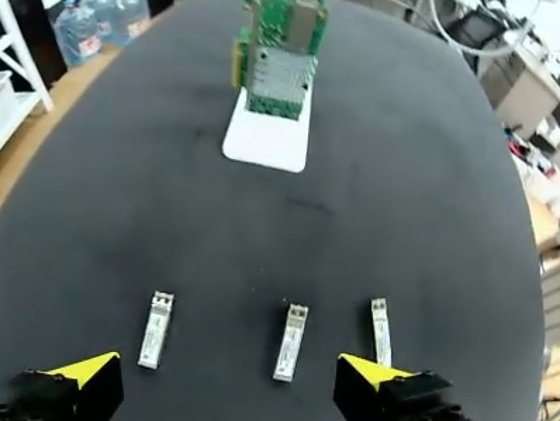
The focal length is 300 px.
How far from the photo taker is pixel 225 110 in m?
0.319

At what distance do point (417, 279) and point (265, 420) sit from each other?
18.3 centimetres

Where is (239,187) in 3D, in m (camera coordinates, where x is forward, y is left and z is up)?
(0.268, 0.036, 0.021)

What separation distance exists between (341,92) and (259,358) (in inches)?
13.25

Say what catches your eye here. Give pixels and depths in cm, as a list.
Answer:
- network cards [273, 75]: 23.5 cm

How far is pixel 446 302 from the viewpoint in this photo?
0.820 ft

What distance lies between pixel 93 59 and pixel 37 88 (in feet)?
1.855

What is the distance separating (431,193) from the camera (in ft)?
1.031

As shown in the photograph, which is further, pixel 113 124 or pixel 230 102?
pixel 230 102

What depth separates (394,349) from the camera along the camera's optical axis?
21.9cm

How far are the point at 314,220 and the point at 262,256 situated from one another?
60 millimetres

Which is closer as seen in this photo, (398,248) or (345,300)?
(345,300)

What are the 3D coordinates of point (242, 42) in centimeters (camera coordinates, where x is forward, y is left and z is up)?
(21.5, 2.4, 13.8)

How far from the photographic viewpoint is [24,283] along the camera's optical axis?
18.1cm

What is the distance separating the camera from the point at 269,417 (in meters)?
0.176

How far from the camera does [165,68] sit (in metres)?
0.352

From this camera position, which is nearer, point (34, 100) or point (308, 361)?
point (308, 361)

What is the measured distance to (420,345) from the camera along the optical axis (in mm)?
224
